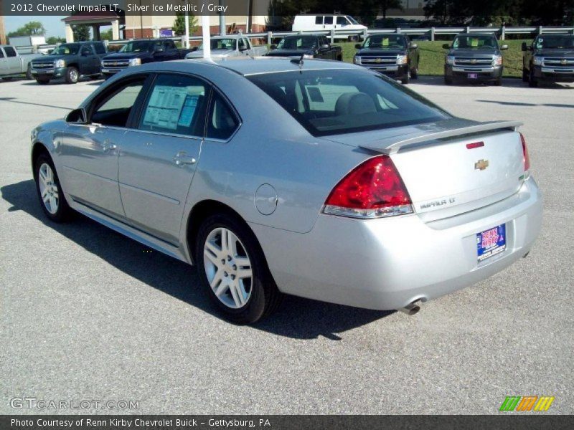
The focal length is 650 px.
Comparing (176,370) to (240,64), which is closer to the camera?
(176,370)

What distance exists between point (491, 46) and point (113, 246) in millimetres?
20199

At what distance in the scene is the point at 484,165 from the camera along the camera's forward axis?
384 centimetres

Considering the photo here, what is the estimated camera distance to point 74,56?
1115 inches

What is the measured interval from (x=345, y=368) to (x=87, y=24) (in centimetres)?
6807

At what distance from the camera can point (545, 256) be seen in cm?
543

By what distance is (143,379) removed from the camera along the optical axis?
3562 millimetres

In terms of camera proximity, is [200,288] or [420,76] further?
[420,76]

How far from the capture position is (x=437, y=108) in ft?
15.6

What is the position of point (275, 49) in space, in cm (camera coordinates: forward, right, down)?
(2592, -45, -665)

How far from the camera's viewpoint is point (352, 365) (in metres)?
3.68

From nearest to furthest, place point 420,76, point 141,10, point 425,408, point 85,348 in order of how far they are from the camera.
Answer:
point 425,408 < point 85,348 < point 420,76 < point 141,10

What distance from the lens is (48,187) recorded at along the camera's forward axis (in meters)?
6.48

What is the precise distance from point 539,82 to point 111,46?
90.3 feet

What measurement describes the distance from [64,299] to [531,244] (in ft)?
10.7

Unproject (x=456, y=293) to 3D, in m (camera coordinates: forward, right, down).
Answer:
(4.64, 1.22, 0.56)

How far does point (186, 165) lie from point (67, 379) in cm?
156

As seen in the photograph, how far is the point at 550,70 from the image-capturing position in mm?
21422

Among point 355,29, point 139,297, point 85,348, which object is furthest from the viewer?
point 355,29

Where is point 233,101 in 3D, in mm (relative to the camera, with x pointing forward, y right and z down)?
(4273, -353, -751)

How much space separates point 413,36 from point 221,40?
692 inches

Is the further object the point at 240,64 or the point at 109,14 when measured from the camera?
the point at 109,14

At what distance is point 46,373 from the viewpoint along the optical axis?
3.64m
